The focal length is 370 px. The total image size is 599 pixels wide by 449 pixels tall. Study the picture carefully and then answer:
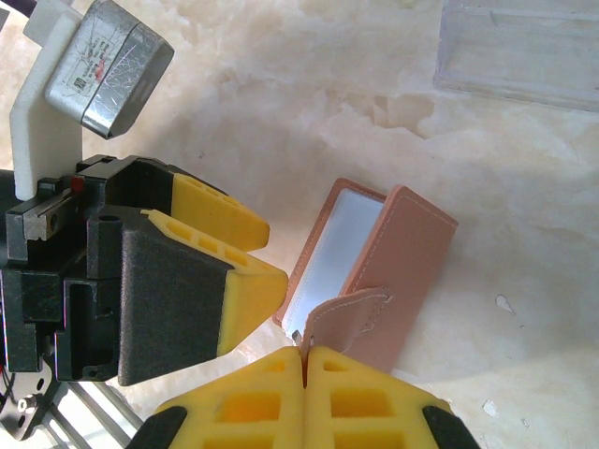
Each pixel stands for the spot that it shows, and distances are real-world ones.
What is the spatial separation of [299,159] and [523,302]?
0.161m

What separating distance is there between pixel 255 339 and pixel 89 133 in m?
0.262

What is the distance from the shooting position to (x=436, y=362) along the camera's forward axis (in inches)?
7.97

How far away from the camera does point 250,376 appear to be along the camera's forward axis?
7.4 centimetres

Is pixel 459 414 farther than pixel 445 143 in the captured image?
No

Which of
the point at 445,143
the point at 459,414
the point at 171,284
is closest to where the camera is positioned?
the point at 171,284

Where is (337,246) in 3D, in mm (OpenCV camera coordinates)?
(22, 10, 213)

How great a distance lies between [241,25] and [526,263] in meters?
0.273

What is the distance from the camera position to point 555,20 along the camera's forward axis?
0.684 feet

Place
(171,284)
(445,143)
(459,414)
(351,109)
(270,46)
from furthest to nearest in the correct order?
1. (270,46)
2. (351,109)
3. (445,143)
4. (459,414)
5. (171,284)

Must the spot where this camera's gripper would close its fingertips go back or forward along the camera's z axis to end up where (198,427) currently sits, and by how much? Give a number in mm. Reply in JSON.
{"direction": "back", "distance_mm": 36}

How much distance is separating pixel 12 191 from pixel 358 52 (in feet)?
0.717

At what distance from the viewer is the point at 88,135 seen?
0.352 metres

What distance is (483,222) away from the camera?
20.6cm

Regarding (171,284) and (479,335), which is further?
(479,335)

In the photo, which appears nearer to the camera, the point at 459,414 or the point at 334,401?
the point at 334,401

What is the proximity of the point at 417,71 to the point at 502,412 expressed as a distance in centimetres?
20.4

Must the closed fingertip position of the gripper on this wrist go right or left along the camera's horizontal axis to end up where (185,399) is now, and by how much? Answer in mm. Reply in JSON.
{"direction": "left", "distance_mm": 21}

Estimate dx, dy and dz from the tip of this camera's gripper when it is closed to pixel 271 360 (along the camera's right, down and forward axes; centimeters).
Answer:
(-0.7, -0.6, -1.1)

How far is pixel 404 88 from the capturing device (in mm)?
237

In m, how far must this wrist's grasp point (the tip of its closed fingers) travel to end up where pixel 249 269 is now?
0.050

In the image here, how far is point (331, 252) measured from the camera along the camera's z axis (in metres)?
0.215

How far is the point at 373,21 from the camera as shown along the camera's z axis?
0.834 ft

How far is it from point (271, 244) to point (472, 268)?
126 mm

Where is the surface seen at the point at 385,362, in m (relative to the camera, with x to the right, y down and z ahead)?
(0.042, 0.066, 0.180)

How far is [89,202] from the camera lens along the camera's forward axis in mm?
148

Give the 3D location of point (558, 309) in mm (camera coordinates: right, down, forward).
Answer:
(132, 41, 185)
